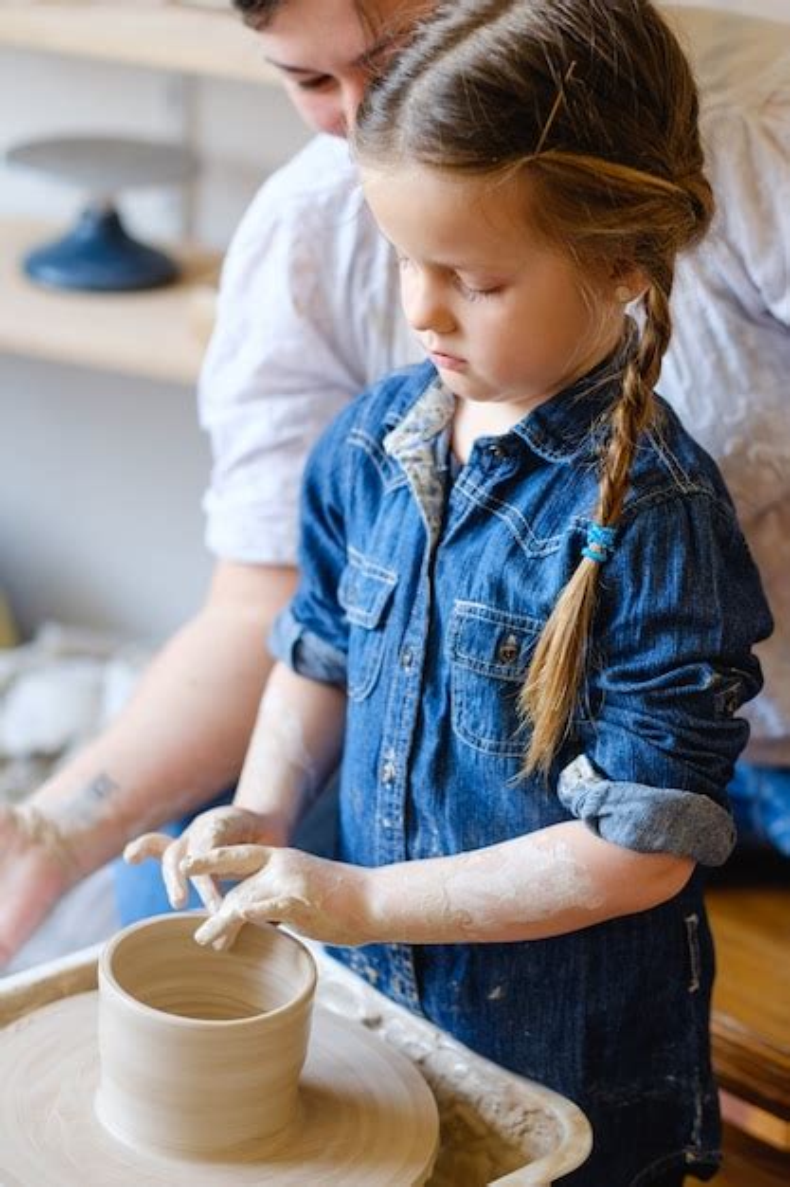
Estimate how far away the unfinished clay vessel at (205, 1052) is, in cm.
103.1
